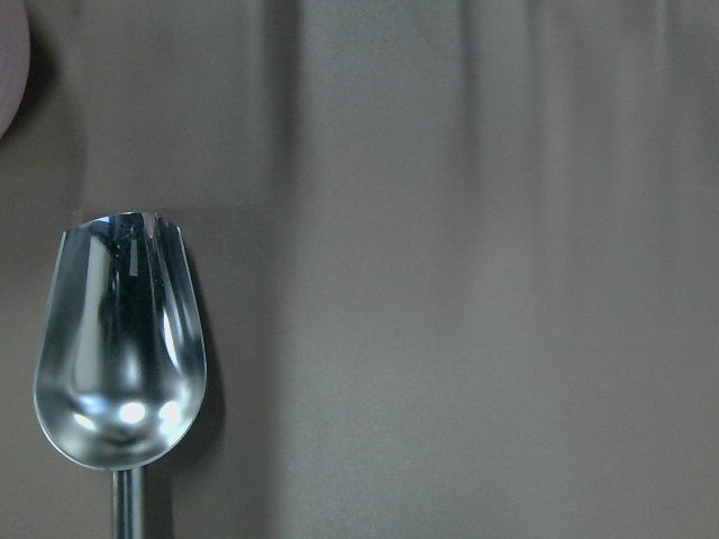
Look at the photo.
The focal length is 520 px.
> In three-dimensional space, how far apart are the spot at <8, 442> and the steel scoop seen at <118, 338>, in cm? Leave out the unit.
11.7
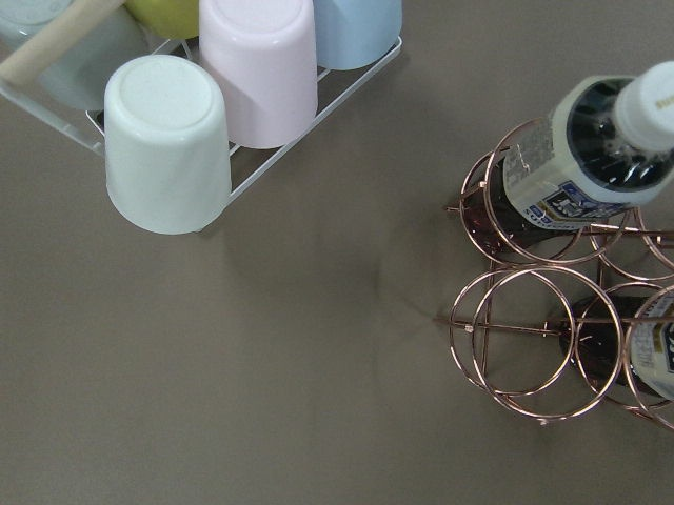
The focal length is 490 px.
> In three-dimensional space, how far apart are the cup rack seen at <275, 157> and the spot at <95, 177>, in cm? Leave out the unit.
14.8
